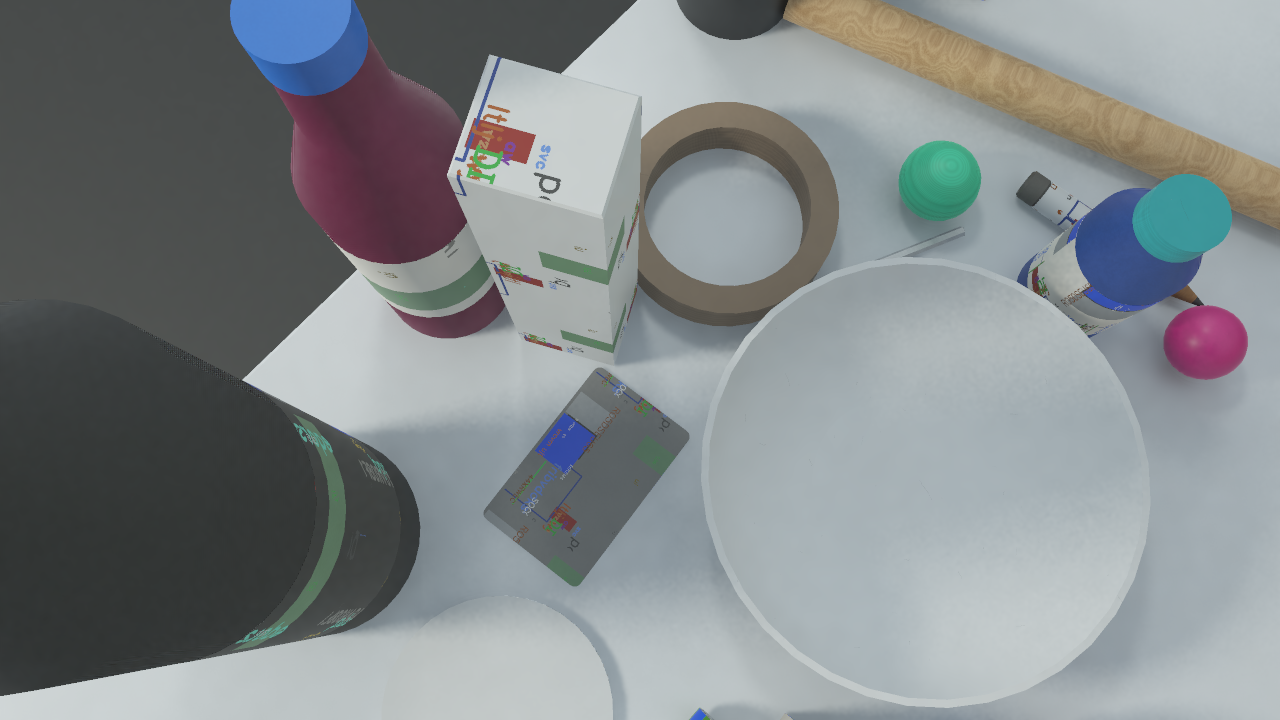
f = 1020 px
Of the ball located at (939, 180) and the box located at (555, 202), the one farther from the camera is the ball.
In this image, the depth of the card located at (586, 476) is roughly 46.1 cm.
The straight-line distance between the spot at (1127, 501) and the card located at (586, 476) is 22.8 cm.
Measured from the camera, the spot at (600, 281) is 34.0 cm away.
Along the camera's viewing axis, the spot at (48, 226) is 112.5 cm out.
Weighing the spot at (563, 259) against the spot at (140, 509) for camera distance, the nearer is the spot at (140, 509).
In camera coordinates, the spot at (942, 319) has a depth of 45.5 cm.
